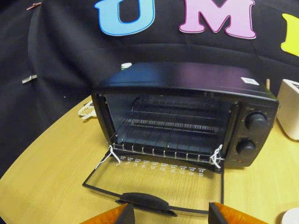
Q1. The wooden table @ <52, 178> — depth?
A1. The depth is 0.344 metres.

Q2. The surface at <69, 94> — depth?
A2. The depth is 0.921 metres.

Q3. The surface at <90, 41> — depth?
A3. The depth is 0.762 metres.

Q4. The surface at <93, 50> — depth?
A4. The depth is 0.789 metres.

Q5. The surface at <62, 204> — depth?
A5. The depth is 0.264 metres.

Q6. The surface at <117, 122> — depth?
A6. The depth is 0.374 metres.

Q7. distance camera the surface at <222, 87>
A7. I'd estimate 0.247 metres.

Q8. How far away does the surface at <253, 182> sit from the point where this was shot?
A8. Looks like 0.254 metres.

